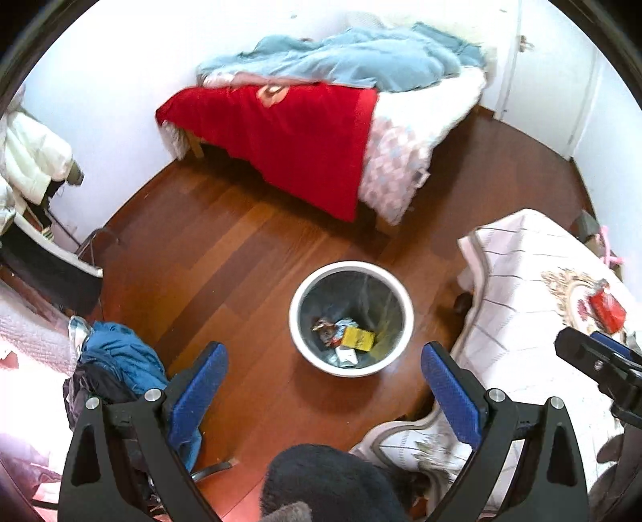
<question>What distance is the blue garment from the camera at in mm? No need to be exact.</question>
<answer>about 517 millimetres</answer>
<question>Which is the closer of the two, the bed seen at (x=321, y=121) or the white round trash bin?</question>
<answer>the white round trash bin</answer>
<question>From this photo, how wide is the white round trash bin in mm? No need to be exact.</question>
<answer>about 250 millimetres</answer>
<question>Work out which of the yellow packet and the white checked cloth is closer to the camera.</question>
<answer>the white checked cloth</answer>
